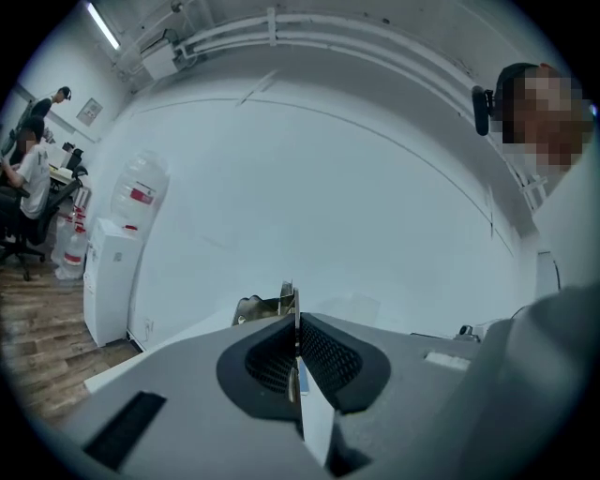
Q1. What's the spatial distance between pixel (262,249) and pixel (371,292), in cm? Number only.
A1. 58

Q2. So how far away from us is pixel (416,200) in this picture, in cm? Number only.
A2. 74

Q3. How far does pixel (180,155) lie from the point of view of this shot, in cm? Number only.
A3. 79

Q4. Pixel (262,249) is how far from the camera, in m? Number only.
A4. 0.67

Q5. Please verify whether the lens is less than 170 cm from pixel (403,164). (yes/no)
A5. Yes

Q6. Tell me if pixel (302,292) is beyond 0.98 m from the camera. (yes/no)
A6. No

